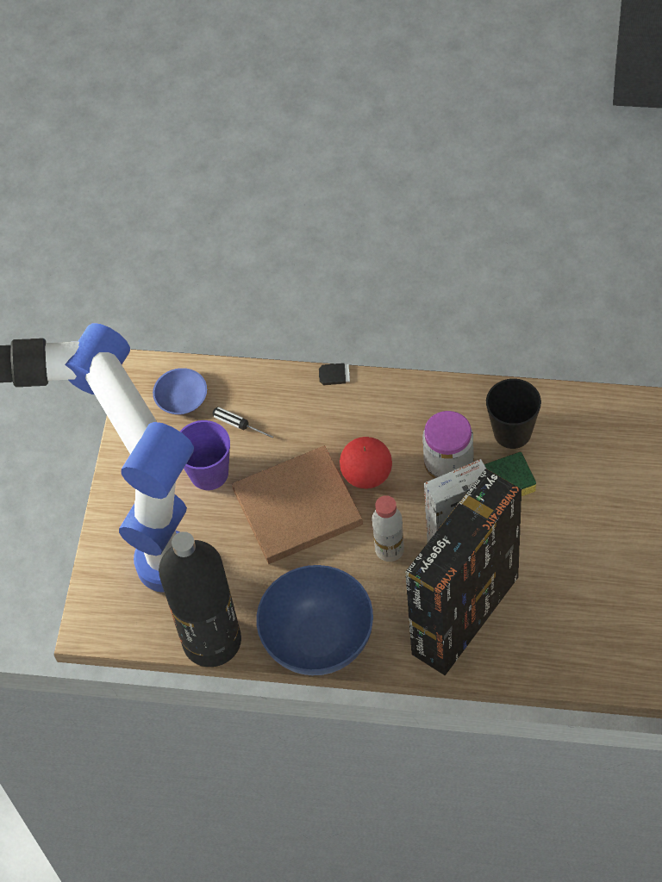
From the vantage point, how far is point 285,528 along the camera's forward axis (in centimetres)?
281.3

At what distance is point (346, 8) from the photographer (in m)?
4.504

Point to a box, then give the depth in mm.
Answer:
(296,504), 2833 mm

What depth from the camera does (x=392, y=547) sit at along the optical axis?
2757 millimetres

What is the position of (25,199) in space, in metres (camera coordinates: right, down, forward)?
(-0.698, -0.552, 4.271)

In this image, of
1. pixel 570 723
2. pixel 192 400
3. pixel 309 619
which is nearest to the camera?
pixel 309 619

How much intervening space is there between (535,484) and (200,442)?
517 mm

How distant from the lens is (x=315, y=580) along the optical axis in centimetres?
274.4

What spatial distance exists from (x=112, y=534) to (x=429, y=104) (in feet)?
6.012

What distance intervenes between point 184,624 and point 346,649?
0.254m

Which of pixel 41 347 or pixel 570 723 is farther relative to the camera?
pixel 570 723

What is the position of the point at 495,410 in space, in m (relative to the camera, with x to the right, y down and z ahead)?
(0.252, -0.047, 2.871)

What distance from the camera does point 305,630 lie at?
274.3 centimetres

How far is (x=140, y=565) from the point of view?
109.52 inches

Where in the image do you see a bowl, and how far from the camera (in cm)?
(179,391), 297.2 cm

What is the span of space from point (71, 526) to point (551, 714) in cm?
104.8

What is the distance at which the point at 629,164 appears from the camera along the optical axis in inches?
165.44

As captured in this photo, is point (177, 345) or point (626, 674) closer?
point (626, 674)

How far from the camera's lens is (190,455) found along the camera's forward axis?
2.515 m
